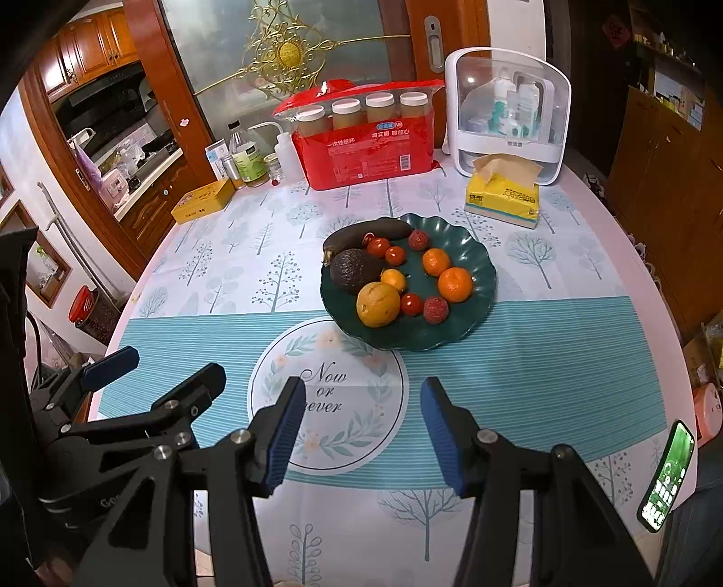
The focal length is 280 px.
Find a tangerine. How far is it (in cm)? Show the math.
Position in the image: (435, 259)
Edges: (424, 270), (445, 252)
Size in the image = √((445 − 424)² + (270 − 252)²) = 28 px
Actual size ≈ 3.8 cm
Distance from the camera = focal length × actual size / size in the image = 280 × 3.8 / 28 = 38.0 cm
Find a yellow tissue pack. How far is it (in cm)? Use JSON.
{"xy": [503, 190], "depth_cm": 39.6}
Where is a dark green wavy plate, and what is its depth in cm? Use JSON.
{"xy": [407, 333], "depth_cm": 33.1}
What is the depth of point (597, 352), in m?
0.27
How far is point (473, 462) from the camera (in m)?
0.07
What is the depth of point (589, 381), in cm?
25.4
